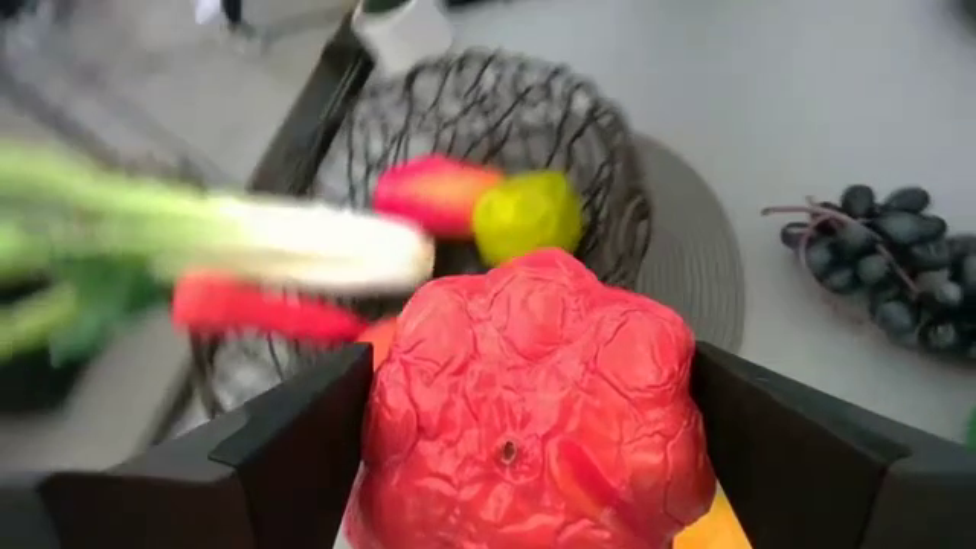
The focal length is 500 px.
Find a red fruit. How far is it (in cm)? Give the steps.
Position in the image: (534, 403)
Opposite edges: (369, 399), (693, 399)
Apparent span = 693 − 369 = 324 px
True span ≈ 6.0 cm
Depth = focal length × true span ÷ apparent span = 500 × 6.0 ÷ 324 = 9.3 cm
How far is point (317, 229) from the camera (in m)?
0.36
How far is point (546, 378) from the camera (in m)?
0.09
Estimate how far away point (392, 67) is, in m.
0.61
